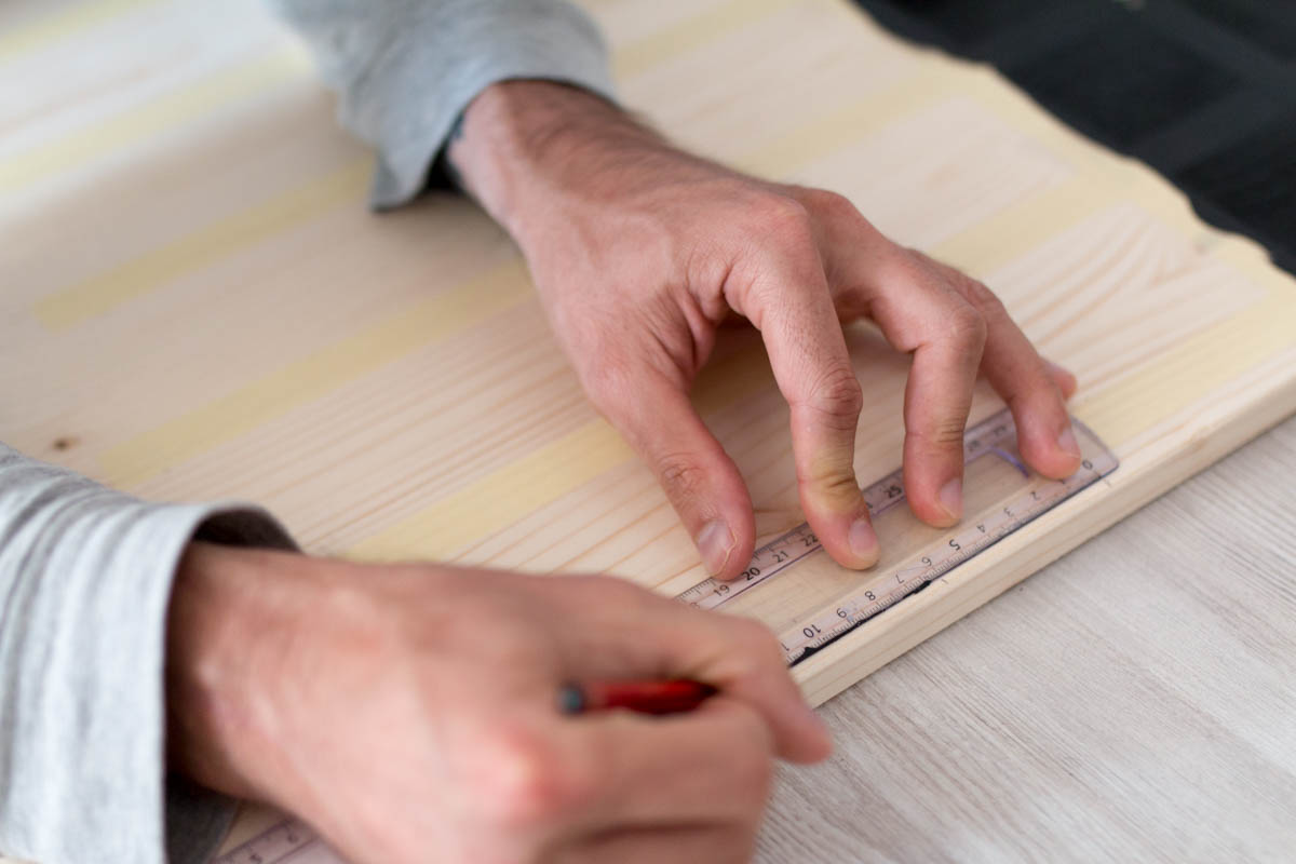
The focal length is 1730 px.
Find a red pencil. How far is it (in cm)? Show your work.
Pixel: (634, 696)
Opposite edges: (558, 699), (714, 693)
Span in pixels = √((714 - 558)² + (699 - 693)²) = 156 px
Physical span ≈ 4.0 cm
Depth = focal length · physical span / span in pixels = 1730 · 4.0 / 156 = 44.4 cm
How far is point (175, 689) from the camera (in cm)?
47.7
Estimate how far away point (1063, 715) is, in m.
0.535
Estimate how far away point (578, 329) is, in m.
0.605
